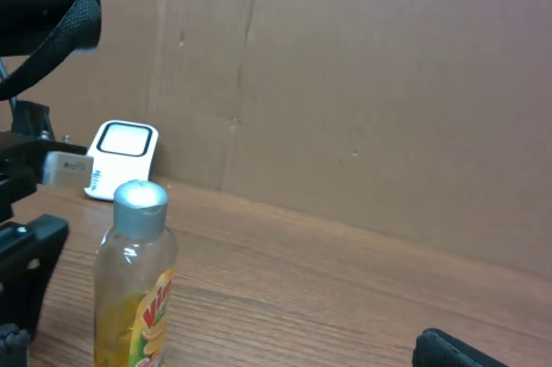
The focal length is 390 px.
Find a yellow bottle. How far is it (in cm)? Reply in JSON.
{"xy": [133, 273], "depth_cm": 22.2}
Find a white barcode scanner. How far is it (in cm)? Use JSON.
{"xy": [123, 146], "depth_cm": 56.3}
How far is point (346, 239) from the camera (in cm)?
57.8
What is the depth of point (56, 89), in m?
0.679
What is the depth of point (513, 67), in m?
0.490
